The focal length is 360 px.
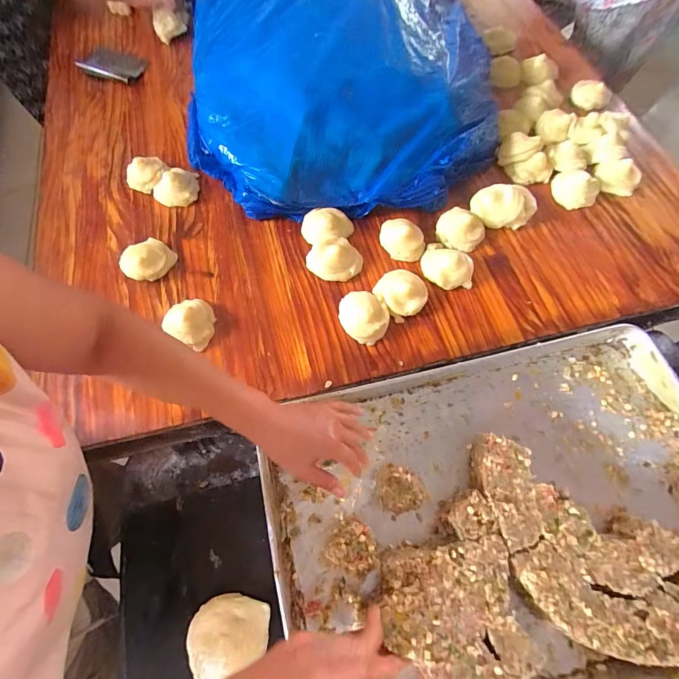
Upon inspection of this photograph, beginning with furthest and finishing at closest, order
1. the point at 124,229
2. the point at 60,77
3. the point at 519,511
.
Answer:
the point at 60,77 > the point at 124,229 > the point at 519,511

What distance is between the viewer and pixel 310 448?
39.6 cm

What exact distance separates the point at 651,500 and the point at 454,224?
0.49 meters

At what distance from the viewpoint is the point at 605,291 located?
626 mm

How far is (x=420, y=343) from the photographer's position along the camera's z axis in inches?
22.55

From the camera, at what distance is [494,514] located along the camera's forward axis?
45.9 centimetres

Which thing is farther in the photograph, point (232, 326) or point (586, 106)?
point (586, 106)

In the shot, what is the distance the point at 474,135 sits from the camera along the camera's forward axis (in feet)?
2.17

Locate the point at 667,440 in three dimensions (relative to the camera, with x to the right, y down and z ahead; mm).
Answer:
(470, 144, 540)

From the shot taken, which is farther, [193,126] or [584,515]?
[193,126]

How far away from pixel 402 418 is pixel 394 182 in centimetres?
40.1

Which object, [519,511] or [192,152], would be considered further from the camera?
[192,152]

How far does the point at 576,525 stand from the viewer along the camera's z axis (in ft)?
1.51

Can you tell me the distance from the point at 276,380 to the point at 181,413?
14.4cm

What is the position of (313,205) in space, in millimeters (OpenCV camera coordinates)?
(-48, -235, 616)

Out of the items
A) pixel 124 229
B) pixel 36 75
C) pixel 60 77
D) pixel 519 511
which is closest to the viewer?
pixel 519 511

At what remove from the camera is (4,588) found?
0.755ft

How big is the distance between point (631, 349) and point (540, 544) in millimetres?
342

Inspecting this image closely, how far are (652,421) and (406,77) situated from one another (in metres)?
0.69

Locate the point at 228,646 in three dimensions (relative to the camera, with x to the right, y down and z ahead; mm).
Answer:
(-134, 366, 425)

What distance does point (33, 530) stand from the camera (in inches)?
9.97

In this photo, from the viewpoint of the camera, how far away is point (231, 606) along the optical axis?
1.464 feet

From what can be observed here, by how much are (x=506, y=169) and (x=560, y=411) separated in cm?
45.9
